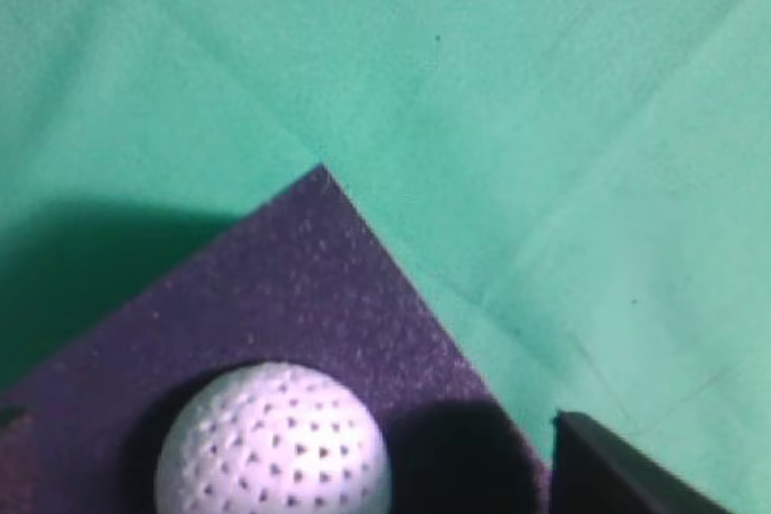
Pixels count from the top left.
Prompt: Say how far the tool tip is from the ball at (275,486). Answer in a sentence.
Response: The ball at (275,486) sits 1.3cm from the gripper's fingertips.

